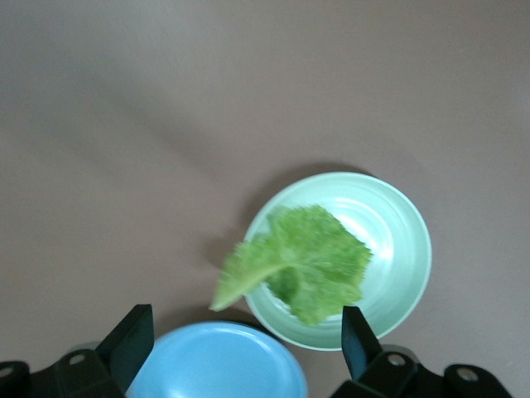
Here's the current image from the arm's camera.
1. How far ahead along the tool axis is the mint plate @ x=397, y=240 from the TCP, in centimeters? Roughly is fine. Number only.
18
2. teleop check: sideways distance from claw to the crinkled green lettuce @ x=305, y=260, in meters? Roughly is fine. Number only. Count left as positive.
-0.05
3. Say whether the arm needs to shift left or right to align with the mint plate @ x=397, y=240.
right
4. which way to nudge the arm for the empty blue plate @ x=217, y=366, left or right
left
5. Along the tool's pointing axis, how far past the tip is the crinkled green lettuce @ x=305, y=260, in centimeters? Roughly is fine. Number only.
17
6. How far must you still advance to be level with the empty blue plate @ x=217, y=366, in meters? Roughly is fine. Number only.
0.20
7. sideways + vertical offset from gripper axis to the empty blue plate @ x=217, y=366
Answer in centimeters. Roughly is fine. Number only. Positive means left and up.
(5, -15)
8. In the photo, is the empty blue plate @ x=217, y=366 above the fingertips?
no
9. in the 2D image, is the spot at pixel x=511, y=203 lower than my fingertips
no
